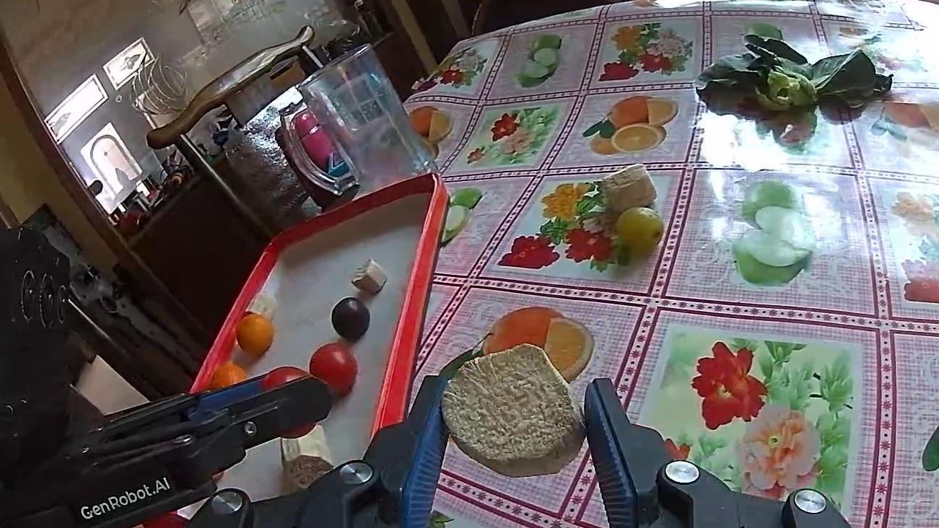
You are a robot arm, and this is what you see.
- Would a robot that picked up the round tan slice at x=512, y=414 and carried it to the green fruit at x=769, y=192 need to move it farther from the camera or closer to the camera?
- farther
- Which way across the photo must the round tan slice be dragged so that it reaches the green fruit at x=769, y=192? Answer right or left.
- right
- Assess: is the round tan slice narrow enough for a finger spread of 0.017 metres?
- no
- In the picture, does the path from the green fruit at x=769, y=192 to the round tan slice go down or up?
- down
